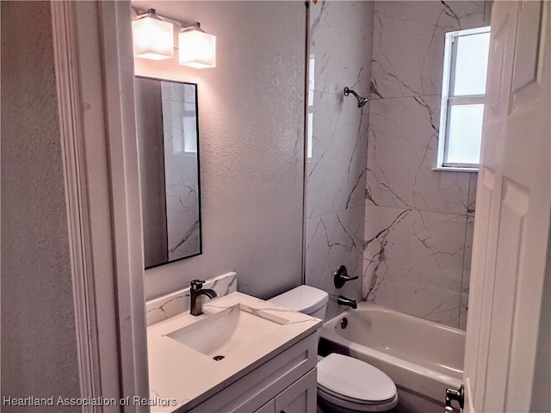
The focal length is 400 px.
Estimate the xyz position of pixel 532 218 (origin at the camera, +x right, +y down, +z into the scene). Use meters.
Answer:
(0.27, 0.01, 0.41)

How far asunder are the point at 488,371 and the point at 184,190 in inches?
51.1

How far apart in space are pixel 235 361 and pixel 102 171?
2.81 ft

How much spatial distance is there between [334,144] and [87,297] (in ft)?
6.80

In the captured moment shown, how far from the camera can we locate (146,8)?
1.44 meters

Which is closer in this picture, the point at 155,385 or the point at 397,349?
the point at 155,385

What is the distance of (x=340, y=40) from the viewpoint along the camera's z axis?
2.49 meters

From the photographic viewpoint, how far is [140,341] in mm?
815

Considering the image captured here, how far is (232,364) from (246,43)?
4.55ft

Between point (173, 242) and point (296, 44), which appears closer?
point (173, 242)

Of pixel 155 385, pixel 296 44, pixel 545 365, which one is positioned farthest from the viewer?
pixel 296 44

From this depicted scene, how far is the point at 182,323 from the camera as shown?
160cm

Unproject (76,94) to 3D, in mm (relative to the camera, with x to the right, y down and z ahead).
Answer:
(-331, -186, 660)

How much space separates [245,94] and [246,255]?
0.79 metres

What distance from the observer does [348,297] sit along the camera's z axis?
9.67 feet

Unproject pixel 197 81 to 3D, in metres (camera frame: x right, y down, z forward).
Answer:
(-0.32, -0.52, 1.66)

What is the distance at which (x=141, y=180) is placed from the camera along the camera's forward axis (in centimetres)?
154

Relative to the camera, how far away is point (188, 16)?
62.8 inches

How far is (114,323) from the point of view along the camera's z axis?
0.76 m

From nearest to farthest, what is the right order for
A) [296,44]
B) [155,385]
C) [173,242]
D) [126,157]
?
[126,157]
[155,385]
[173,242]
[296,44]

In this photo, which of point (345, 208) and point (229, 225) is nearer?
point (229, 225)

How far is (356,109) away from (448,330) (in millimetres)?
1643

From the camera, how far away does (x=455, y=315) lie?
2.74 metres
